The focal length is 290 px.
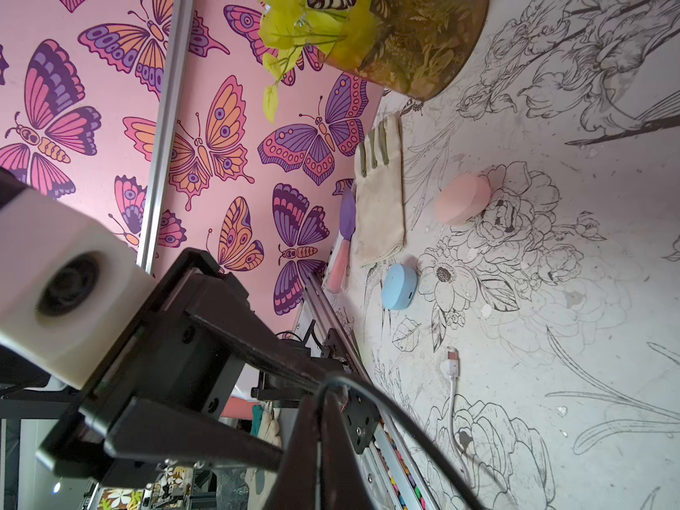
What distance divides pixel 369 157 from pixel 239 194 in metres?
0.30

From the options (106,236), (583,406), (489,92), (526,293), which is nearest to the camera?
(106,236)

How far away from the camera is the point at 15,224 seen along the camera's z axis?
0.06m

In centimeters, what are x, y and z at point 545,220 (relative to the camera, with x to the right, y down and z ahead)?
(17.0, -2.7, 25.4)

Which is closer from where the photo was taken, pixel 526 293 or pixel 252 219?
pixel 526 293

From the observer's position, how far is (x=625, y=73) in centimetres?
22.4

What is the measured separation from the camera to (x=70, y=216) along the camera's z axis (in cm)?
6.7

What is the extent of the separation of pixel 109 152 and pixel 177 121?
0.15 metres

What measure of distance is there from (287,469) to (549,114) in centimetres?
32.5

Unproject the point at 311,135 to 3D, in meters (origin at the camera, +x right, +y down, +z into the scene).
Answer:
(-0.067, -0.251, 0.637)

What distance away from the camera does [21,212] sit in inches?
2.47

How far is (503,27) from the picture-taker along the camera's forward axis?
13.02 inches

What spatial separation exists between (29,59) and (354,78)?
0.59m

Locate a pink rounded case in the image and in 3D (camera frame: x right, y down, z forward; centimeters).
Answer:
(462, 205), at (12.4, -4.8, 30.4)

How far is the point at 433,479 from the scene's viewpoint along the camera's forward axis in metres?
0.31

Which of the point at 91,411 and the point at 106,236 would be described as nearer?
the point at 106,236

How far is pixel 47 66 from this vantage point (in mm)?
453

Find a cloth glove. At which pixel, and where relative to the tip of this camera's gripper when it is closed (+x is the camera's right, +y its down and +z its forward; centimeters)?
[380, 207], offset (7.1, -12.2, 38.3)

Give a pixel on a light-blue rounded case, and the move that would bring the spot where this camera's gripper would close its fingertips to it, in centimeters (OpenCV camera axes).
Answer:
(399, 286), offset (8.1, -1.2, 27.8)

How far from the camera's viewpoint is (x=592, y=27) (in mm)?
249
